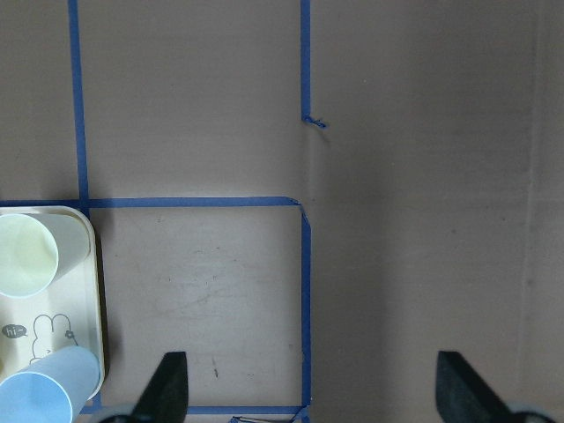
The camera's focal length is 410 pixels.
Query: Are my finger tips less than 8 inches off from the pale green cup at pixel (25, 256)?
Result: nope
